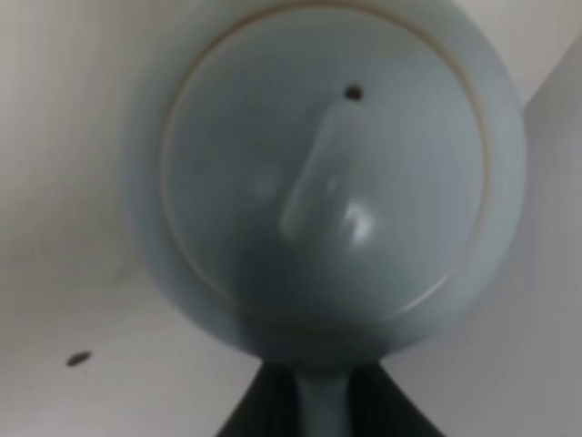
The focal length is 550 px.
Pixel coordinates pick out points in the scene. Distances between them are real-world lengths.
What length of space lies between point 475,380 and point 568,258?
9.5 centimetres

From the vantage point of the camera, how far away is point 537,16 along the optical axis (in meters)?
0.277

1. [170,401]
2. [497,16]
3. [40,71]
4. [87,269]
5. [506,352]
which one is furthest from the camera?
[506,352]

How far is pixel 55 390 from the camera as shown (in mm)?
242

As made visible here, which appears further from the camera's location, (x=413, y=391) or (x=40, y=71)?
(x=413, y=391)

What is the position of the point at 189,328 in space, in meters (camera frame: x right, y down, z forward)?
(-0.050, 0.052, 0.272)

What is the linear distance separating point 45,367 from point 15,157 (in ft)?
0.346

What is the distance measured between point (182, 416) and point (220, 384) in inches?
1.11

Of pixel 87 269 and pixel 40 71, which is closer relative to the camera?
pixel 40 71

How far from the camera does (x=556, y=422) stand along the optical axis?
33.1 centimetres

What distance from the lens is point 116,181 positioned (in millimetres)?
188

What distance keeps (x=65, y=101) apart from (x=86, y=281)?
78 millimetres

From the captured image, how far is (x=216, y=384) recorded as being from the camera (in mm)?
323

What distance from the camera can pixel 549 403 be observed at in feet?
1.093

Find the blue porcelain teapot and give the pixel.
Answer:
(327, 182)

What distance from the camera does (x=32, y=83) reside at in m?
0.150

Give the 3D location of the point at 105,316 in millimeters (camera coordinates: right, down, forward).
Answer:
(-76, 39, 230)

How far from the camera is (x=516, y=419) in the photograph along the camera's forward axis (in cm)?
34.0
